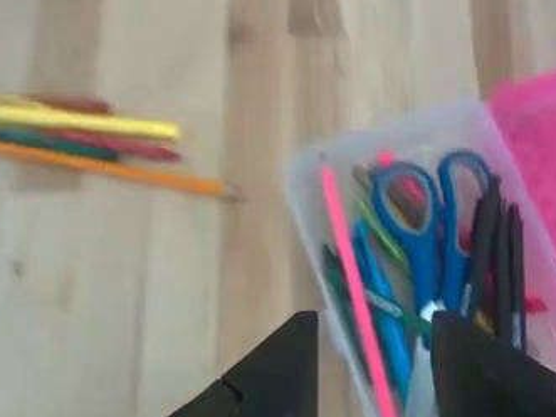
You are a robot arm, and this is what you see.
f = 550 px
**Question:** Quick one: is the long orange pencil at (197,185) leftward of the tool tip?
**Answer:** Yep

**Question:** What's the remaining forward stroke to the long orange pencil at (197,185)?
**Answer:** 24.2 centimeters in the pointing direction.

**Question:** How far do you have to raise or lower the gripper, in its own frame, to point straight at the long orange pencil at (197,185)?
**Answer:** It's 3.4 centimeters down.

